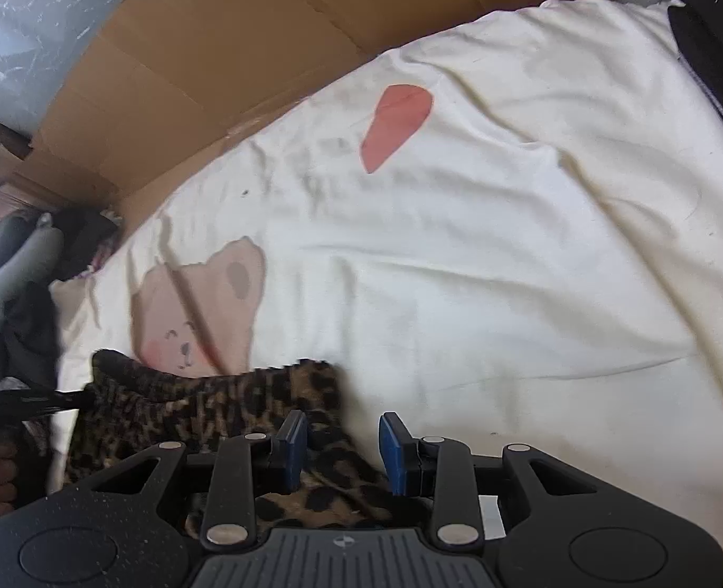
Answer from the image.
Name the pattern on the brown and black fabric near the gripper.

Leopard print

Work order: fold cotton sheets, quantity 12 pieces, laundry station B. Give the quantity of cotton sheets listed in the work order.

12 pieces

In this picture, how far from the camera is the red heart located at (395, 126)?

25.3 cm

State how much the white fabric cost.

Can't tell from the photo

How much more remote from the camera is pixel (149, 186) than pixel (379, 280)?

32.8 cm

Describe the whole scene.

A large white cloth with printed shapes is spread out beneath a black gripper with blue finger tips, and a patterned brown and black fabric lies on it close to the gripper. Brown cardboard runs along the upper edge of the cloth. Dark and grey fabrics are bunched up at the left side.

